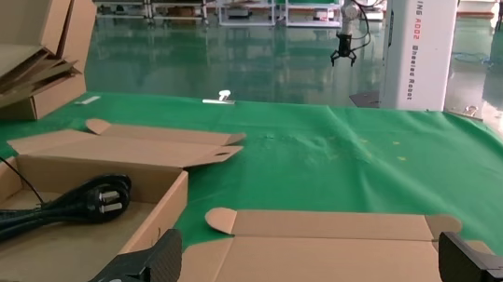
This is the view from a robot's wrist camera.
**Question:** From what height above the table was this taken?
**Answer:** It's 295 mm up.

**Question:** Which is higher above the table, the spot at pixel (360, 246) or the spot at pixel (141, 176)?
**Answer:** The spot at pixel (141, 176) is higher.

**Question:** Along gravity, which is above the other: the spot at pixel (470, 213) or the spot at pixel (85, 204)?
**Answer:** The spot at pixel (85, 204) is higher.

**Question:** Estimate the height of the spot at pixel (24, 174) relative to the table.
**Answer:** Its height is 26 mm.

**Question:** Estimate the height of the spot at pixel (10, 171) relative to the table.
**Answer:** Its height is 36 mm.

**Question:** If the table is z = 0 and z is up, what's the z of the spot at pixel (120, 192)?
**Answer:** It's 31 mm up.

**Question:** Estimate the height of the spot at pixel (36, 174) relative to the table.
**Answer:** It's 26 mm up.

